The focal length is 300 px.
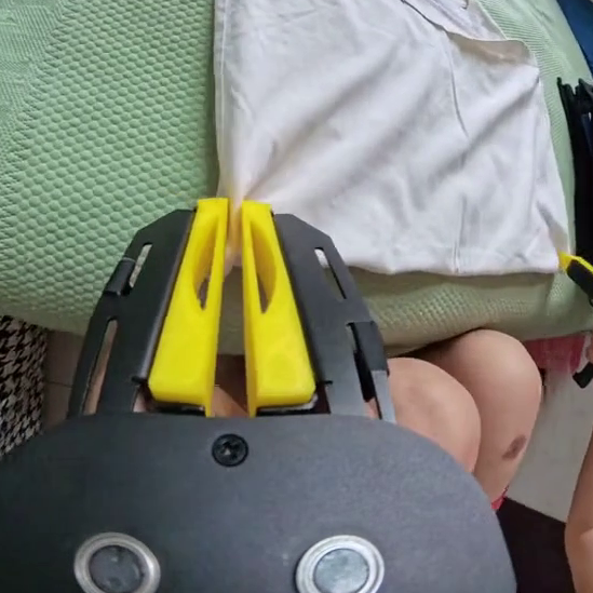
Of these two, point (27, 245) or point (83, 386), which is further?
point (27, 245)

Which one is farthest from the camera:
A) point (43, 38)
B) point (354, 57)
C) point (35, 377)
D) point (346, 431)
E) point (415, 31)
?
point (35, 377)

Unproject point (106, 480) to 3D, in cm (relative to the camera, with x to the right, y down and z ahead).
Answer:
(-3.2, 3.7, 4.5)

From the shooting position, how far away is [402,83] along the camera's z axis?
240 mm

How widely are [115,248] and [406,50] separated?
33.5cm

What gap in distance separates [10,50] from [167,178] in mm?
172

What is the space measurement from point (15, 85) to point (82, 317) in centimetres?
18.3

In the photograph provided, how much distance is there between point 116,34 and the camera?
0.459 ft

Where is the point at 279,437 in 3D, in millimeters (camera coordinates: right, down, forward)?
(-2, 28, 58)

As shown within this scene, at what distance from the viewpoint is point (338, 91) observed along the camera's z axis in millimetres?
212

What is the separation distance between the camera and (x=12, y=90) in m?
0.11

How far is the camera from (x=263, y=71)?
188mm

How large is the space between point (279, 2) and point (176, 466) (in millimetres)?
315

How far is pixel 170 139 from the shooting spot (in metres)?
0.18

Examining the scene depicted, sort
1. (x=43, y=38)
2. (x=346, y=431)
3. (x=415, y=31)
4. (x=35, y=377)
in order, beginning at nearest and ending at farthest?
(x=346, y=431)
(x=43, y=38)
(x=415, y=31)
(x=35, y=377)

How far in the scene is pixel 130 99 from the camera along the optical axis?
0.522 ft

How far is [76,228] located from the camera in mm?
162

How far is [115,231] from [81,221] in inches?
0.96

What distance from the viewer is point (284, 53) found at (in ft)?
0.64

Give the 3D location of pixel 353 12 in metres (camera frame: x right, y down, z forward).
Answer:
(0.073, -0.268, 0.212)

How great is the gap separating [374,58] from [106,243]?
0.28m

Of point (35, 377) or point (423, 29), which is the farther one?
point (35, 377)

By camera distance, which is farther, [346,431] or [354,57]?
[354,57]
